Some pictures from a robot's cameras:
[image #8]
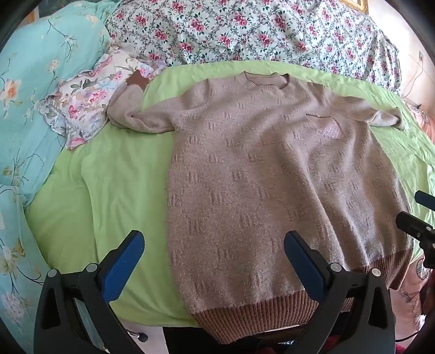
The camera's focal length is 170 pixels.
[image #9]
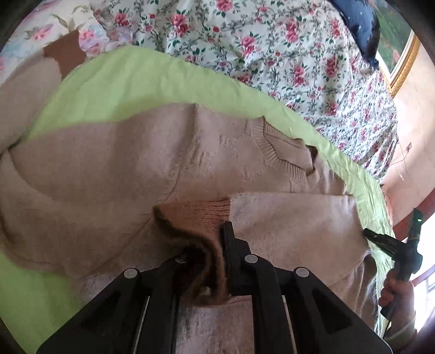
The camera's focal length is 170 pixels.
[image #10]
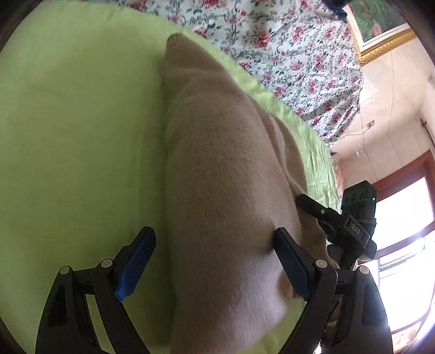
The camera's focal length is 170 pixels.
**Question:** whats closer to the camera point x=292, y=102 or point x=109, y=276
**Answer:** point x=109, y=276

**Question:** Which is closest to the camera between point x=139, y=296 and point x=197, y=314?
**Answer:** point x=197, y=314

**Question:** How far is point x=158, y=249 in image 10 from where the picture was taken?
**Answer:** 12.4cm

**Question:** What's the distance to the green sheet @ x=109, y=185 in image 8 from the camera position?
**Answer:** 28.1cm

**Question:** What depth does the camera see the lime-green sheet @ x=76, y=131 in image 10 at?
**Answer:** 9.7cm

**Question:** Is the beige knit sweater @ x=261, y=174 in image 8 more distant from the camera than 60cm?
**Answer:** nope

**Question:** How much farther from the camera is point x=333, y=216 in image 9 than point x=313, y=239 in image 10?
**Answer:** 7.4cm

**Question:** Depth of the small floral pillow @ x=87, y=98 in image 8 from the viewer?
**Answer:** 35.7cm

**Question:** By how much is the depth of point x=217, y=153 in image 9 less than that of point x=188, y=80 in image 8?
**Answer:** 28.8cm

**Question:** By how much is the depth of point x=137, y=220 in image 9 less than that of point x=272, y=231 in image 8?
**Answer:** 8.3cm

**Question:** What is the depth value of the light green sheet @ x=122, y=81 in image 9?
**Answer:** 18.2cm

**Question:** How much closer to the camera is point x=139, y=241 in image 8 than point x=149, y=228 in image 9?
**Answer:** 2.3cm

